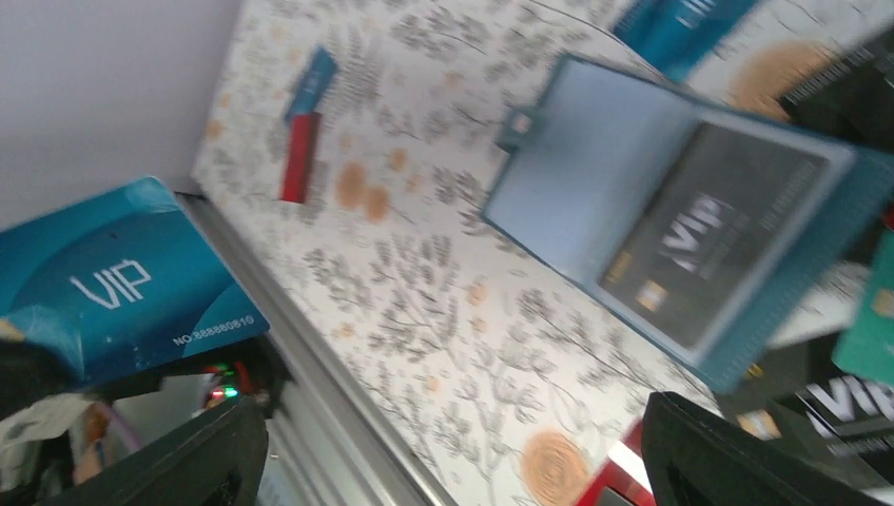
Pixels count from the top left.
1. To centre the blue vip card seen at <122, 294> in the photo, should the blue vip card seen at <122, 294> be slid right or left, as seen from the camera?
right
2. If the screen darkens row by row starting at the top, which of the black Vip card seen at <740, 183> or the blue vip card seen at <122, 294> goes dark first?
the black Vip card
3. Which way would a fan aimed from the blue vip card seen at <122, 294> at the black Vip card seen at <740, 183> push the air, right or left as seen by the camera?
right
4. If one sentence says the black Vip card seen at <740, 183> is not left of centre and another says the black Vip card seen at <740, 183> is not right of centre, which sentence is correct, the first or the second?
the first
